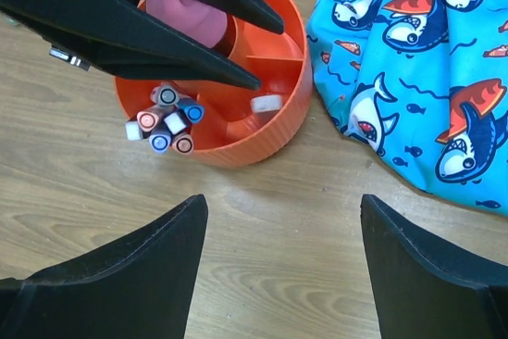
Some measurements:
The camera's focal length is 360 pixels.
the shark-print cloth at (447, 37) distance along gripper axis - 19.6cm
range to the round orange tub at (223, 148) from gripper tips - 11.2cm
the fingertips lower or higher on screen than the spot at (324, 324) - higher
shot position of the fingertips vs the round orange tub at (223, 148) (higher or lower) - lower
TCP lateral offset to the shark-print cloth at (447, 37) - right 13.7cm
